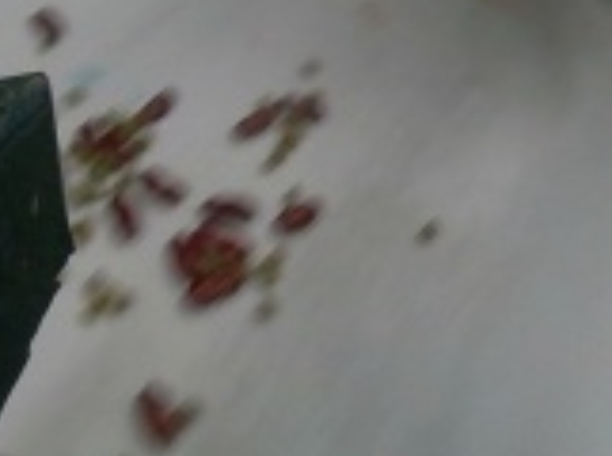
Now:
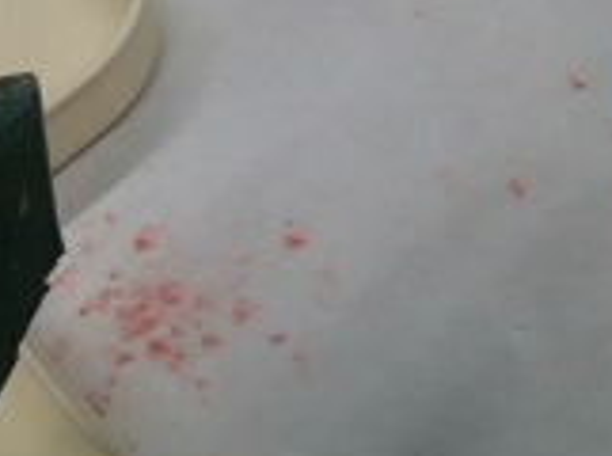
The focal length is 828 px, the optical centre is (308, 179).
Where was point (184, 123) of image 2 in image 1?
out of view
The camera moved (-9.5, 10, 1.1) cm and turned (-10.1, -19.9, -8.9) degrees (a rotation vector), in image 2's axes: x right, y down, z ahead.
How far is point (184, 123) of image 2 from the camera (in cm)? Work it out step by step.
In image 1: out of view, so can't triangulate
Depth by eye ≈ 19.3 cm
